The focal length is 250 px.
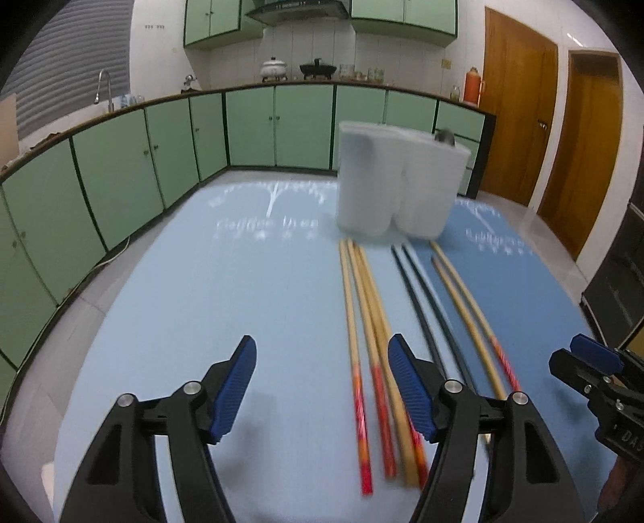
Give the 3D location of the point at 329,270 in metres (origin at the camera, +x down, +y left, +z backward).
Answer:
(-0.003, -0.007, -0.238)

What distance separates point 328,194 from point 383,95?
1543 millimetres

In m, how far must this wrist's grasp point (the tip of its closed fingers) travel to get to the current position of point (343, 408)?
0.053

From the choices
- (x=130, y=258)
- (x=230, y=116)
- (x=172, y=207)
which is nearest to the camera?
(x=130, y=258)

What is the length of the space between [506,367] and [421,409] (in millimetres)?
147

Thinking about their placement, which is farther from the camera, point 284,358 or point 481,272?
point 481,272

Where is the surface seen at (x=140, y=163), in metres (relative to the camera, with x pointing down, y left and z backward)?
(-0.632, 1.038, -1.018)

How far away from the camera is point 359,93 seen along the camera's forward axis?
1377 mm

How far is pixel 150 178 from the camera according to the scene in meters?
1.135

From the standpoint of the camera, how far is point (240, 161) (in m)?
1.944

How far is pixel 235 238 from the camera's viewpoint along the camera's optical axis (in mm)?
274

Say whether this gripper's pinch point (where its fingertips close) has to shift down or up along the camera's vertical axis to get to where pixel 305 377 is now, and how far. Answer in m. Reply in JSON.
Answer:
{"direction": "down", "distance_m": 0.035}

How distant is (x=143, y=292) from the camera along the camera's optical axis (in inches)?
7.96

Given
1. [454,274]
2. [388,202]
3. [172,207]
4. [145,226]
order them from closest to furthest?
[454,274] → [388,202] → [145,226] → [172,207]

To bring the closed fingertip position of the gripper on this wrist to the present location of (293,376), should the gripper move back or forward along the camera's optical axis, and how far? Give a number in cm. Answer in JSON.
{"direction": "forward", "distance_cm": 2.5}

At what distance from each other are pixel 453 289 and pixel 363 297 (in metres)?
0.096

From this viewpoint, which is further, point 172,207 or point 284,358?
point 172,207

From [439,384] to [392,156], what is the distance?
0.219 metres

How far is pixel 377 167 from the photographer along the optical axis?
0.233 meters

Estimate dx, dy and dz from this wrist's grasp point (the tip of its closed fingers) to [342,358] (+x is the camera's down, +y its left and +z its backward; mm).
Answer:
(25, -15, -38)

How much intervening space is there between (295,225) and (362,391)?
212mm

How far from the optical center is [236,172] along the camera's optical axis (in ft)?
6.442

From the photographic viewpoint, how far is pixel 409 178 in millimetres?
249

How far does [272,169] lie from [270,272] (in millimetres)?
1983

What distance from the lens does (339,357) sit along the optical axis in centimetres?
16.9

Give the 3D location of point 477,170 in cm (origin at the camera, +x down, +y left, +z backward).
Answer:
(-79.2, -119.5, -149.3)
